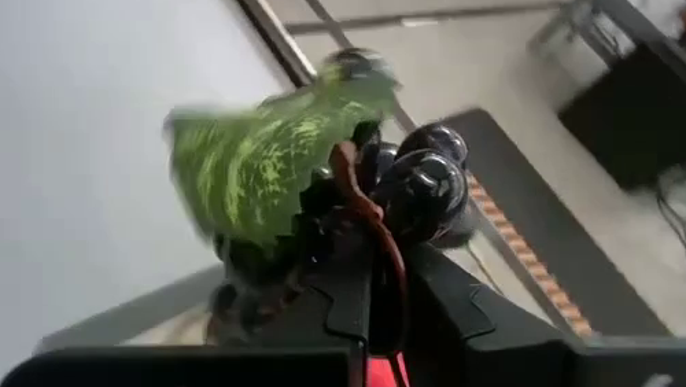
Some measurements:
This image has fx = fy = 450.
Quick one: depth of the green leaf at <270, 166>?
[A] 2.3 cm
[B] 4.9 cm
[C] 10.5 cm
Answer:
C
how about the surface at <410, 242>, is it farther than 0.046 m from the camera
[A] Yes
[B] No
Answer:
A
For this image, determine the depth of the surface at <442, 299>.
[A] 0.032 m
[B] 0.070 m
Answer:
B
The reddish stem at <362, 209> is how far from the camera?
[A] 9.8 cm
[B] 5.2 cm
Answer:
A
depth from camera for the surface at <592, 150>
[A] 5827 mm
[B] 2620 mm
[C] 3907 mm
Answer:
B
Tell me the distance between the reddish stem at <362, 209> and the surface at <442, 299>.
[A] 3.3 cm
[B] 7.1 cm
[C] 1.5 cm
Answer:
A
